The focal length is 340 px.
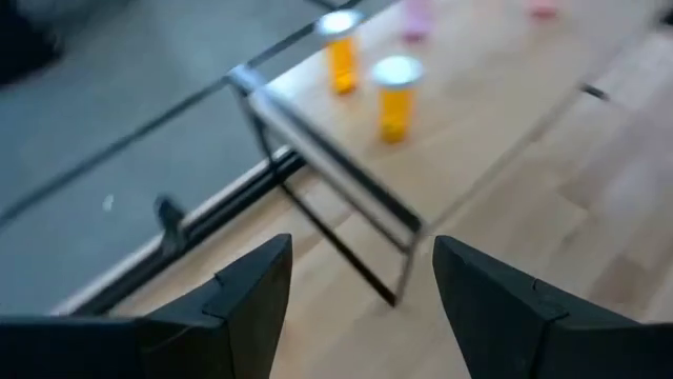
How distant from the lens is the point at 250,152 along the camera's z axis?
1.512m

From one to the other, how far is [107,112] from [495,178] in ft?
6.397

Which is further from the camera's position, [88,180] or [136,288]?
[88,180]

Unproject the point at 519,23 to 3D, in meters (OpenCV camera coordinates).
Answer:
(0.165, -0.154, 0.308)

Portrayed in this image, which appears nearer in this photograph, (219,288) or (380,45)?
(219,288)

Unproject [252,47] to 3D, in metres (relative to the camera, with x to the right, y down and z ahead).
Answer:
(-0.476, -0.797, 1.872)

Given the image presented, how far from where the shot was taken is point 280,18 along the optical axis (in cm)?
199.0

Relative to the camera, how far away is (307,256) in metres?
0.372

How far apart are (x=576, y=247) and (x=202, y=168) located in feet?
4.698

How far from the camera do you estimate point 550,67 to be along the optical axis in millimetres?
277

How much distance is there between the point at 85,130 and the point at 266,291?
2.057 meters

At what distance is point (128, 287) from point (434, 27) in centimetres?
40.6

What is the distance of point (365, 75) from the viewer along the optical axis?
293 mm

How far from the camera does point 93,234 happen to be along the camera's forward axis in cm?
138.1

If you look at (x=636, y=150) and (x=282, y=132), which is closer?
(x=282, y=132)

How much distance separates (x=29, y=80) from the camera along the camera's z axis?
1915mm

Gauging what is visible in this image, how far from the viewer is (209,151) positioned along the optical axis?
153.7 centimetres

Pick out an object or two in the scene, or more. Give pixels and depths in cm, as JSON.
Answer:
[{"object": "shelf", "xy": [462, 137], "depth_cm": 25.0}]
